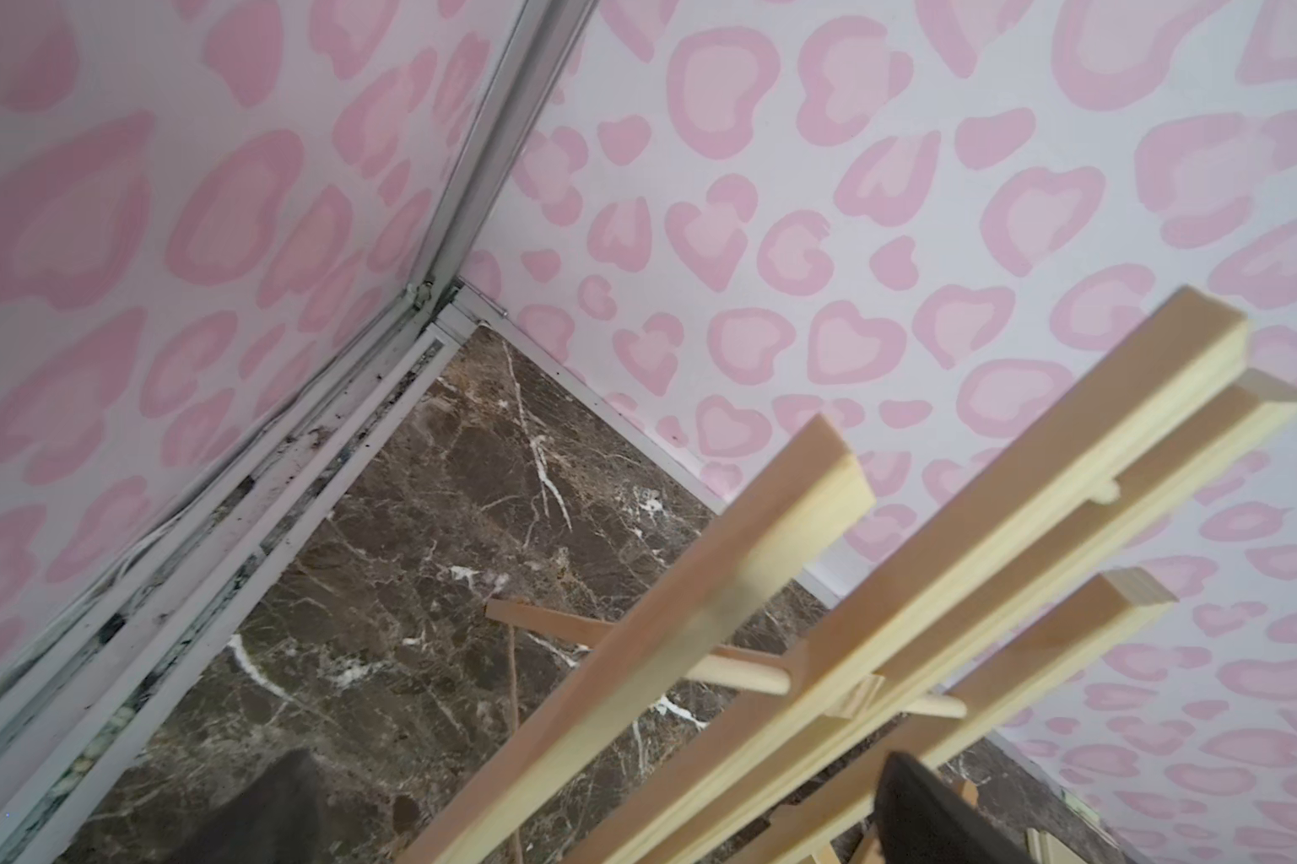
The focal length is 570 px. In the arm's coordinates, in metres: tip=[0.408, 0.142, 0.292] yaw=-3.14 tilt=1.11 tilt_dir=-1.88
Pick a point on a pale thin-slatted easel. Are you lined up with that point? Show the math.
Pale thin-slatted easel: at (1167, 409)
Spot straight below the gripper: (310, 817)
Offset right in the picture ≈ 0.073 m
Offset up in the picture ≈ 0.053 m
Picture right, in the arm's axes = (cos(yaw), sin(yaw)) = (cos(-3.14), sin(-3.14)) = (-1.000, -0.002)
Picture up, in the arm's axes = (-sin(yaw), cos(yaw)) = (0.002, -1.000)
Move = offset right * picture right + offset up * picture up = 0.073 * (-1.000, -0.002) + 0.053 * (0.002, -1.000) = (-0.073, -0.053) m
Goal = tip + move = (0.408, 0.142) + (-0.073, -0.053) = (0.335, 0.089) m
Distance to move = sqrt((-0.073)^2 + (-0.053)^2) = 0.090 m
Lined up (within 0.02 m)? 0.090 >= 0.02, so no
